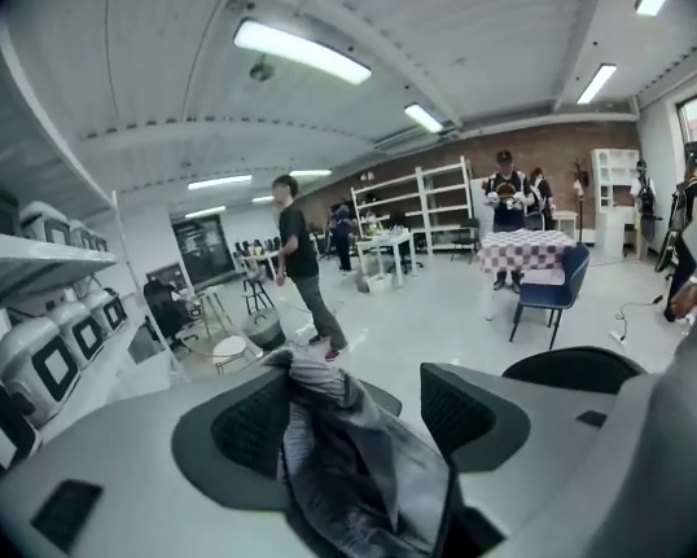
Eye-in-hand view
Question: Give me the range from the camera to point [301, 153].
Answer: 361 centimetres

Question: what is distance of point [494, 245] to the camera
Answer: 138 centimetres

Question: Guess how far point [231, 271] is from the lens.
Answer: 550 centimetres

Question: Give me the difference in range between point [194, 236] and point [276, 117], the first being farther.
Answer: 251 centimetres

